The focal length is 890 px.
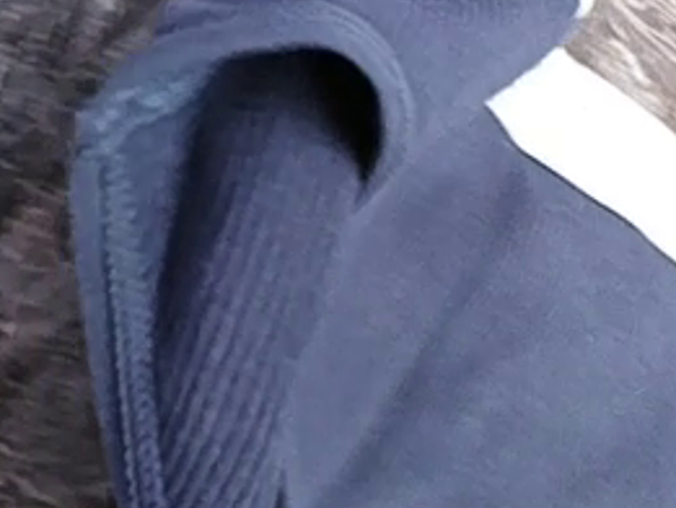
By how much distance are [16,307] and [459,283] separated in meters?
0.10

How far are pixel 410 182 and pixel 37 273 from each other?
0.300 ft

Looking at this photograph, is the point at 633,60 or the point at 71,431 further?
the point at 633,60

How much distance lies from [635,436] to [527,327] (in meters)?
0.04

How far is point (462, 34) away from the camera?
0.497 ft

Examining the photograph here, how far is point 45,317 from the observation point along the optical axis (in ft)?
0.60

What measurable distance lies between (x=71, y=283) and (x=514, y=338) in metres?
0.11

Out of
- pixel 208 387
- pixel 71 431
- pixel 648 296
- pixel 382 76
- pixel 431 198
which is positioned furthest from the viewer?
pixel 648 296

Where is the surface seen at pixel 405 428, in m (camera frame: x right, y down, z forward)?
(0.016, 0.040, 0.204)

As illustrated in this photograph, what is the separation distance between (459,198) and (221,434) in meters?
0.13

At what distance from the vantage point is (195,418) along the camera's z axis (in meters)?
0.10

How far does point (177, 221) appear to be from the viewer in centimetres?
12.2

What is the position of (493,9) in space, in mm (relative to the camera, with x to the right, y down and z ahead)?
(29, -43, 154)

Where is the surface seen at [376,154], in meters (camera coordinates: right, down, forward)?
(0.006, -0.016, 0.145)

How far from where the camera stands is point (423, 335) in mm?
212

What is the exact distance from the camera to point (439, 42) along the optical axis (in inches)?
5.82

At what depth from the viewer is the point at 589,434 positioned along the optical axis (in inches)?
8.63

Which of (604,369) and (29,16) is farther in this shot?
(604,369)

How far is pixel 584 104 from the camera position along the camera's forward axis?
0.812 ft

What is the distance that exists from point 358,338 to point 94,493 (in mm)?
69

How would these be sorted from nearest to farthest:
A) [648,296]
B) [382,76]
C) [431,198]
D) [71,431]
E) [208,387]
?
1. [208,387]
2. [382,76]
3. [71,431]
4. [431,198]
5. [648,296]

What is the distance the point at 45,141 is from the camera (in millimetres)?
191

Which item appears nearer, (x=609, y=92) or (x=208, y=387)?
(x=208, y=387)
